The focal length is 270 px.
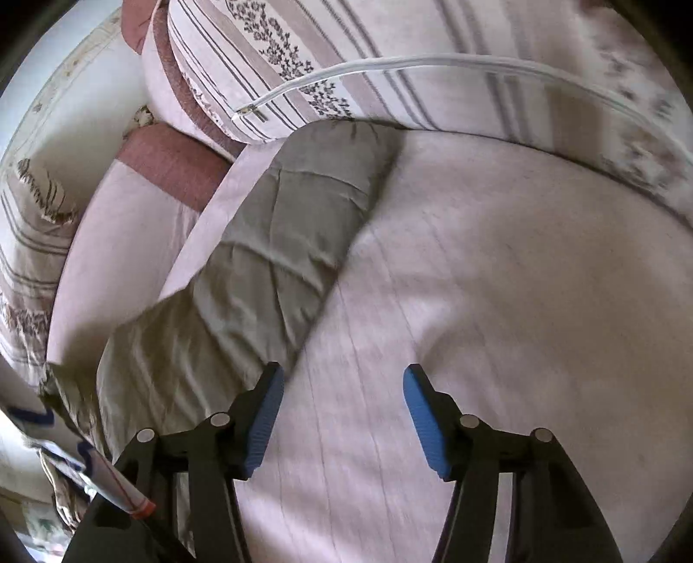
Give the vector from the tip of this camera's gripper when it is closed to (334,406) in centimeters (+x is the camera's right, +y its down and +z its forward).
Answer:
(-0.6, 2.5, 1.4)

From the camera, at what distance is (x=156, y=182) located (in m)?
0.337

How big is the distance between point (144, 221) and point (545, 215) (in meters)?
0.509

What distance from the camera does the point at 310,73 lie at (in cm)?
16.9

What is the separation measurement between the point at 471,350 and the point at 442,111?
15.5 cm

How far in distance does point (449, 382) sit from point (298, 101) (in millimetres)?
281

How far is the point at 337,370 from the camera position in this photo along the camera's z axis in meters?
0.151

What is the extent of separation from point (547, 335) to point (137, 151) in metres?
0.588

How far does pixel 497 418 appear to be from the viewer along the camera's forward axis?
96mm

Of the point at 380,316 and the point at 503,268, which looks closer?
the point at 503,268

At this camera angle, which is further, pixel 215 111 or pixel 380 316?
pixel 215 111

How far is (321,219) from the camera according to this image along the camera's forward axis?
17.6 cm

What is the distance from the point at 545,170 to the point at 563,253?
0.056 meters

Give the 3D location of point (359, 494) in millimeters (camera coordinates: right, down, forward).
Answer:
(9, 104, 114)

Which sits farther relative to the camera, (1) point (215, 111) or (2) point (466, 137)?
(1) point (215, 111)

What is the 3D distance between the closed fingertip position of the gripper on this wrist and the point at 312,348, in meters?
0.042

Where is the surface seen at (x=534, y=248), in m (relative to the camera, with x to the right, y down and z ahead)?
(0.097, -0.025, 0.109)

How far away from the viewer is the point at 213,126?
1.143 ft

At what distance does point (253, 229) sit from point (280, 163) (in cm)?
7.2

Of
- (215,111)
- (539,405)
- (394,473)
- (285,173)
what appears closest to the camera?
(539,405)

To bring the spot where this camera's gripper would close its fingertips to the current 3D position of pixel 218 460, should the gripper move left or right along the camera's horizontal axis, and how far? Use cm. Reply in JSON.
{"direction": "left", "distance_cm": 3.6}

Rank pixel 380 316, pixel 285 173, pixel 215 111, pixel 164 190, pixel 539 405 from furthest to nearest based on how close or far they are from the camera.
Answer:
1. pixel 164 190
2. pixel 215 111
3. pixel 285 173
4. pixel 380 316
5. pixel 539 405

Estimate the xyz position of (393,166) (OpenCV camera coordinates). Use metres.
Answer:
(0.039, -0.100, 0.183)

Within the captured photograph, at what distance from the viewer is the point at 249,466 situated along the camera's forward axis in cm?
6.6

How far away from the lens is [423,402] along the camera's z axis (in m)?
0.089

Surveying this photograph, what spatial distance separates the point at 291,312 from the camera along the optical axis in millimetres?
165

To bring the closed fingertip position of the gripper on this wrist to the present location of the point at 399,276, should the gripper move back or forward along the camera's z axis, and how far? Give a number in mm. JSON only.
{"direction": "forward", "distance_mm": 22}
